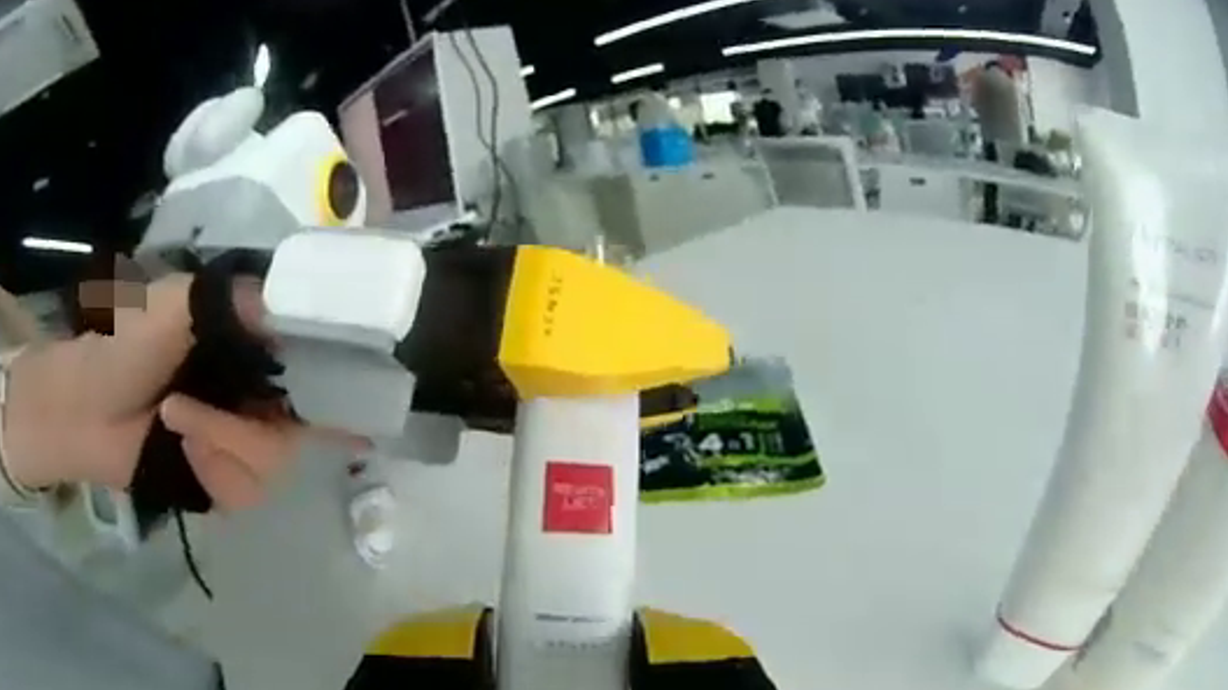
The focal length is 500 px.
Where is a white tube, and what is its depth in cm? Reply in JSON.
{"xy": [574, 488], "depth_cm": 9.8}
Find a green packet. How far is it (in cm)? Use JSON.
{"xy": [744, 446], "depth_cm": 27.9}
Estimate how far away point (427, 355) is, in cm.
9.6
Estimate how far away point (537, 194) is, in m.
3.613
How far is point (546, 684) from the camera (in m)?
0.088
